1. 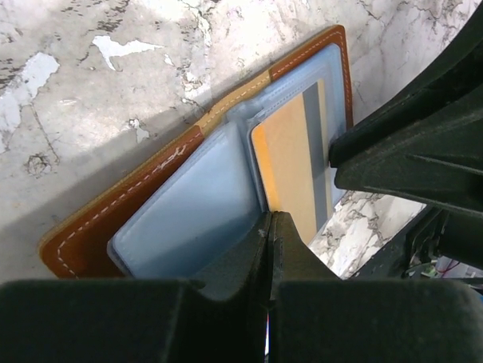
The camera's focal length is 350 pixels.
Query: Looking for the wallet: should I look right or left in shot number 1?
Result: Left
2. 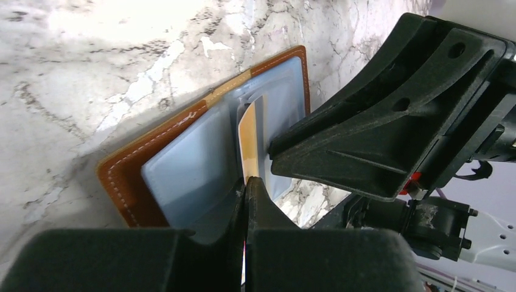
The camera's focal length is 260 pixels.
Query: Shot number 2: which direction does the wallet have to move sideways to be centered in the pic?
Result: Right
